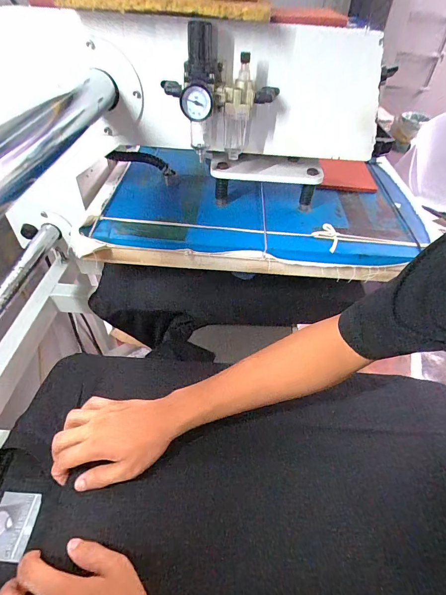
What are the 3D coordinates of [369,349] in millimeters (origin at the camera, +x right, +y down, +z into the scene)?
(161, 57, 351)

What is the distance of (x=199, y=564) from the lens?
341 millimetres

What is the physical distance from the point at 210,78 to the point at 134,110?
14.4 centimetres

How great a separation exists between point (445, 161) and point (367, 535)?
1707 mm

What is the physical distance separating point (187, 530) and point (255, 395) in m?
0.167

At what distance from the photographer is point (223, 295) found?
2.031 feet

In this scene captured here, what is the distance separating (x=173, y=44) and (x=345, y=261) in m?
0.385

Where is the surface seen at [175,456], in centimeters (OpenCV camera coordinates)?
(-5.9, 19.8, 39.8)

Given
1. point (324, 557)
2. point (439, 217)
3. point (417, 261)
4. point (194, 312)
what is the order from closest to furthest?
point (417, 261) → point (324, 557) → point (194, 312) → point (439, 217)

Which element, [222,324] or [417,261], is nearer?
[417,261]

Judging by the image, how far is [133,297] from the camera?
60.3cm

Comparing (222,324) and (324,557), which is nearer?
(324,557)

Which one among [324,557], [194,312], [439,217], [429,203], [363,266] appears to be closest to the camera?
[324,557]

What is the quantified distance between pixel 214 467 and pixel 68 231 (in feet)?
1.700

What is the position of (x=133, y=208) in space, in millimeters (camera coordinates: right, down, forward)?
(-174, -172, 623)

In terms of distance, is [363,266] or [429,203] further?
[429,203]

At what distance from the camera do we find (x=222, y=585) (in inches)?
12.94

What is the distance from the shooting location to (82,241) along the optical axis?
0.493 metres

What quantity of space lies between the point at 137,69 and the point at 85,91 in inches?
3.11

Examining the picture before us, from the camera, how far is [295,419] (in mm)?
428

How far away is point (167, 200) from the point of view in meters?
0.620

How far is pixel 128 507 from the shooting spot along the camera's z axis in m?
0.359

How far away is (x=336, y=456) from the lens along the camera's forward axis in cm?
41.3
